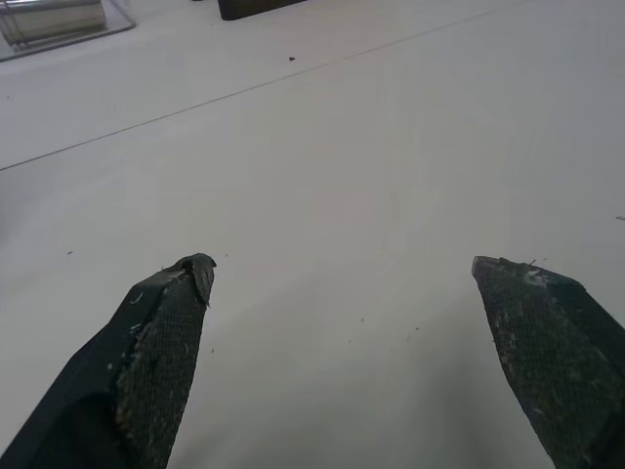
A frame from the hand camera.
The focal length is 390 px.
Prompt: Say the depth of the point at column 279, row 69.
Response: Estimated at 11.6 inches.

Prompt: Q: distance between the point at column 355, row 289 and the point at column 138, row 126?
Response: About 7.7 inches, straight-line.

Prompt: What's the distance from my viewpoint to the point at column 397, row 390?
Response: Roughly 4.3 inches from the viewpoint.

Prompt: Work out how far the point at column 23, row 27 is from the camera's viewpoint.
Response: 14.9 inches.

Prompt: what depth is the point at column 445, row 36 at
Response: Its depth is about 12.2 inches.

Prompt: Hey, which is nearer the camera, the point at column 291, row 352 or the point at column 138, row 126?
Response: That would be the point at column 291, row 352.

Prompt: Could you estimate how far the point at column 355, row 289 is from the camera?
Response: I'd say 5.5 inches.

